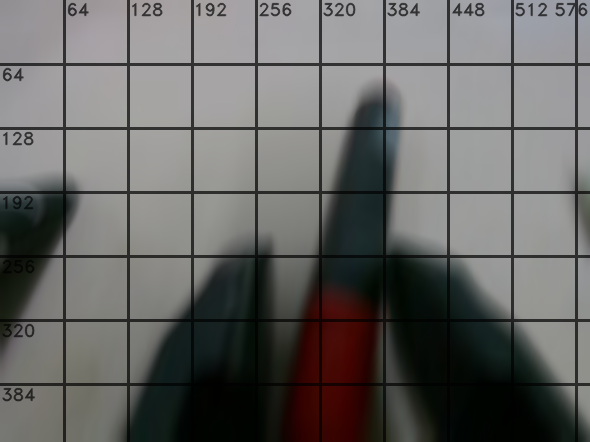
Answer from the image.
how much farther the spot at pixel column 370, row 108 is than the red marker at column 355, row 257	3.3 centimetres
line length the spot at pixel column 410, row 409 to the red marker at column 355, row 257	3.5 centimetres
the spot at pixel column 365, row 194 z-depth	10.0 centimetres
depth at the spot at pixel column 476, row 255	10.5 centimetres
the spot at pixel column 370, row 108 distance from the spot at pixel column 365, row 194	3.7 centimetres
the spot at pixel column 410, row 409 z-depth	7.9 centimetres
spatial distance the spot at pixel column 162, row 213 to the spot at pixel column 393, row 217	7.3 centimetres
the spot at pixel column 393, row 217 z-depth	11.5 centimetres
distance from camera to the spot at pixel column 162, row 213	11.7 centimetres
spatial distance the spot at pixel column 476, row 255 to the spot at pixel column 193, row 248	8.2 centimetres
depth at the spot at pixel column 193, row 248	10.8 centimetres
